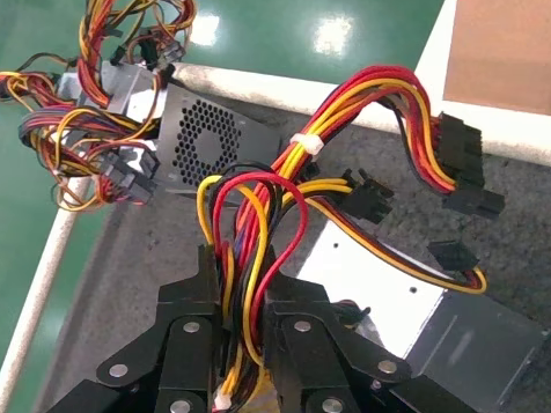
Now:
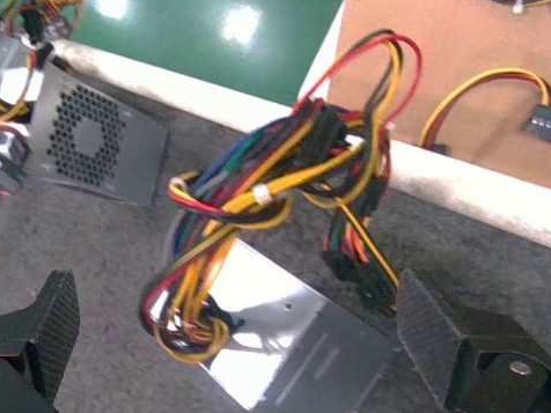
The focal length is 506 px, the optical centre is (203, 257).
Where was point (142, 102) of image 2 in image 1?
[255, 110]
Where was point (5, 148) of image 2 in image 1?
[136, 163]
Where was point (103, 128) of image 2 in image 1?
[221, 138]
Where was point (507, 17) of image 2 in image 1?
out of view
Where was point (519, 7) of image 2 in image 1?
out of view
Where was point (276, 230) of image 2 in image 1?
[399, 220]
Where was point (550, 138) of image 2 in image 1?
out of view
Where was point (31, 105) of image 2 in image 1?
[158, 122]
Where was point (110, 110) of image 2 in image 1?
[226, 120]
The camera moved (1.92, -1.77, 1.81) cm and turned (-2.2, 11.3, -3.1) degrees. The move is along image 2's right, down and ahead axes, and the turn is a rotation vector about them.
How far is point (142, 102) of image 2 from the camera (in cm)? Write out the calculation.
Match in image 1: (255, 110)
Lens distortion: small
With the camera's turn undone = (255, 110) rotated by (2.2, -11.3, 3.1) degrees = (163, 89)
Parallax in x = 163 - 142 = 21 px
Pixels from centre = 163 - 203 = -40 px
Depth = (focal length * move right - pixels from centre * move ahead) / parallax = (506 * 1.92 - (-40) * 1.81) / 21 = (971.52 - (-72.4)) / 21 = 1043.92 / 21 = 49.7 cm
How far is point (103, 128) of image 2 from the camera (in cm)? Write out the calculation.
Match in image 1: (221, 138)
Lens distortion: small
With the camera's turn undone = (221, 138) rotated by (2.2, -11.3, 3.1) degrees = (127, 114)
Parallax in x = 127 - 103 = 24 px
Pixels from centre = 127 - 203 = -76 px
Depth = (focal length * move right - pixels from centre * move ahead) / parallax = (506 * 1.92 - (-76) * 1.81) / 24 = (971.52 - (-137.56)) / 24 = 1109.08 / 24 = 46.2 cm
